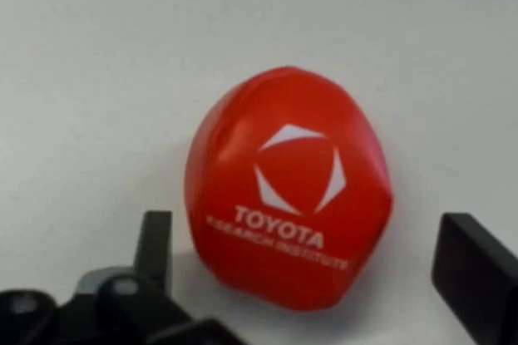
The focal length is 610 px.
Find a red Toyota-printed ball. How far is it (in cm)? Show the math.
Pixel: (288, 177)
Opposite edges: (239, 289), (335, 84)
Apparent span = √((335 − 239)² + (289 − 84)²) = 226 px
Actual span ≈ 5.1 cm
Distance = focal length × actual span / apparent span = 610 × 5.1 / 226 = 13.8 cm
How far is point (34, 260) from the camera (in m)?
0.185
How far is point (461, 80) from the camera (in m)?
0.178
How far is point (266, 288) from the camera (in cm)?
13.7
